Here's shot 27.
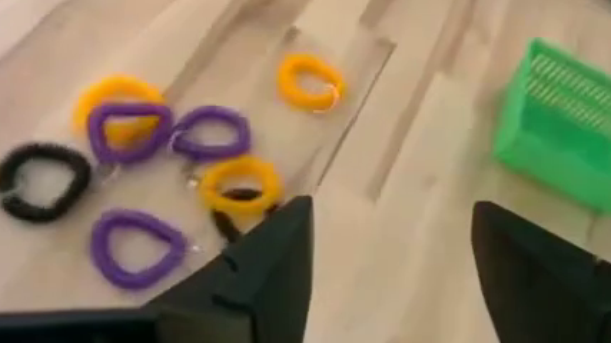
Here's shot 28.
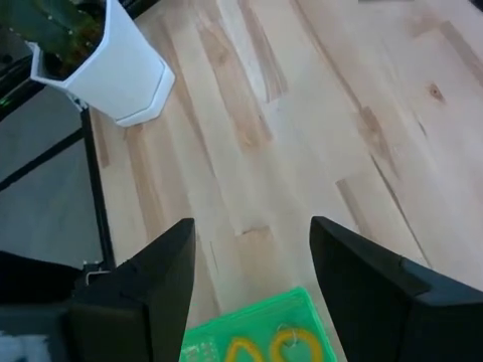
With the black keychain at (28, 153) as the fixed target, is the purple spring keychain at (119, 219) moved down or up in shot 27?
up

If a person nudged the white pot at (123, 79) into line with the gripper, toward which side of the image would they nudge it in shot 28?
right

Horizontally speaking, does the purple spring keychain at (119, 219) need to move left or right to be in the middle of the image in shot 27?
right

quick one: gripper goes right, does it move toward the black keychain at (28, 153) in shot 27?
No.

